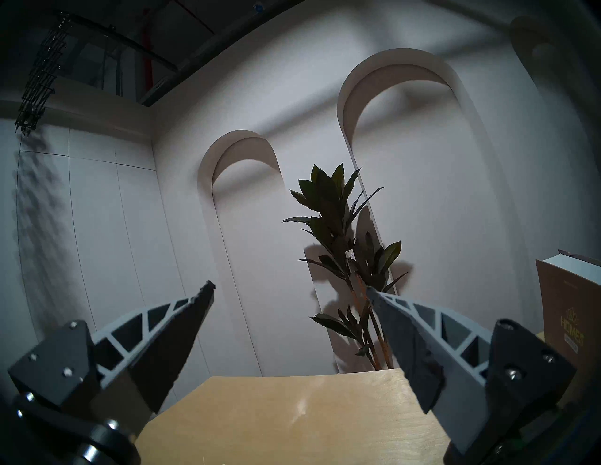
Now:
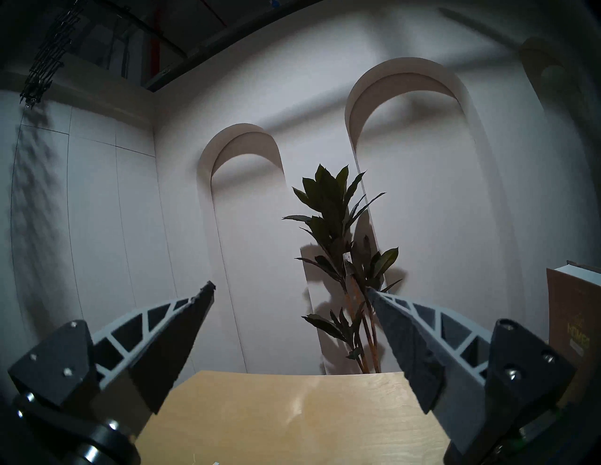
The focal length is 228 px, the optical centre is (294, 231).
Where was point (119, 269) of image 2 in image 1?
[128, 282]
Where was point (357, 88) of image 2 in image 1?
[348, 85]
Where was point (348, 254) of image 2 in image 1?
[350, 252]
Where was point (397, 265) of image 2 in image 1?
[402, 259]
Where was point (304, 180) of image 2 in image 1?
[300, 182]
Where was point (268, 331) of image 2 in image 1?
[279, 333]
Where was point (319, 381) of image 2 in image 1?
[324, 381]
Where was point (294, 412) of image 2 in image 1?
[299, 412]
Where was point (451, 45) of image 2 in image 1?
[438, 32]
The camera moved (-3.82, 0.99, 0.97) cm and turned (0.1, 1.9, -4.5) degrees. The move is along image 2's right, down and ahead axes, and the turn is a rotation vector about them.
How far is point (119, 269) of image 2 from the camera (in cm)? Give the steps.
In image 1: (128, 282)
Lens distortion: too large to triangulate
Depth ≈ 150.2 cm
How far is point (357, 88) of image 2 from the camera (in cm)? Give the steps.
In image 1: (348, 85)
Lens distortion: too large to triangulate
Depth ≈ 148.5 cm
